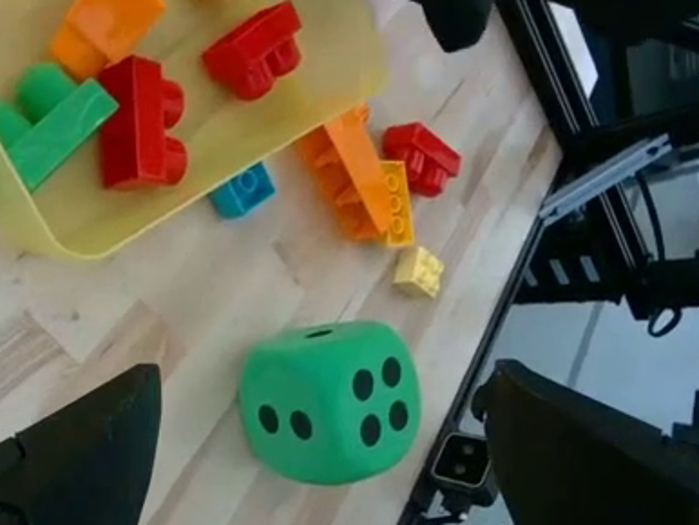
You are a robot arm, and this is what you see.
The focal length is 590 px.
After turning the image 90 degrees clockwise, is the orange block at (120, 6) below or above the small blue block at (248, 189)? Answer: Above.
Which side should I shove the orange block at (120, 6) from, left or right, so it slides out of the frame across the closer side edge? Answer: Right.
Would the small blue block at (248, 189) have a smaller row number than the orange block at (120, 6) in an image array where row 0 is the top? Answer: No.
Were the photo printed and hung upside down on a wall, which of the green block at (328, 388) or the small blue block at (248, 189) would be seen nearer the floor? Answer: The small blue block.
